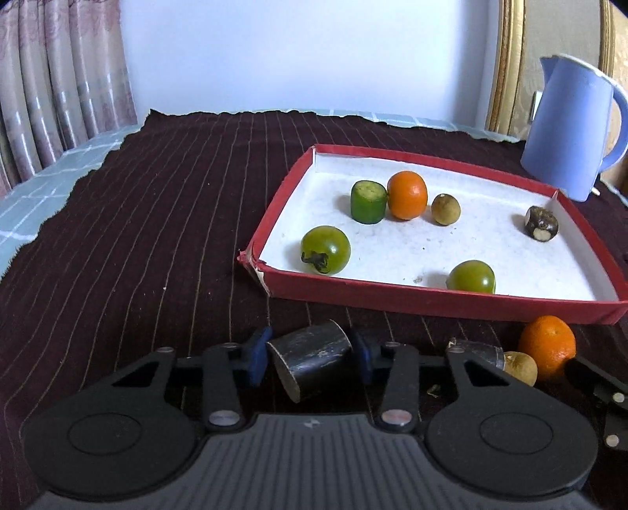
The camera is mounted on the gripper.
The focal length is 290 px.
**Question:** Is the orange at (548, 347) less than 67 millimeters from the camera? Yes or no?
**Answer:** no

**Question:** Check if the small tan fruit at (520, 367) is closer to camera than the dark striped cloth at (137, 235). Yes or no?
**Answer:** yes

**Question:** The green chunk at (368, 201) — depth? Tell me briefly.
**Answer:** I'd estimate 238 millimeters.

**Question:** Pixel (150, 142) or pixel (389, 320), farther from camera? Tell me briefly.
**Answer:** Pixel (150, 142), I'd say.

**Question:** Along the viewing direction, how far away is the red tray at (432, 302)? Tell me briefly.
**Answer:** Somewhere near 162 millimeters.

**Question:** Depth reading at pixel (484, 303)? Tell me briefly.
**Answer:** Its depth is about 155 millimeters.

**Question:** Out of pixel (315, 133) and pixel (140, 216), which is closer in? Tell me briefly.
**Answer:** Pixel (140, 216) is closest.

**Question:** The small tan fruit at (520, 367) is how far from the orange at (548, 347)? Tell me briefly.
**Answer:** About 27 millimeters.

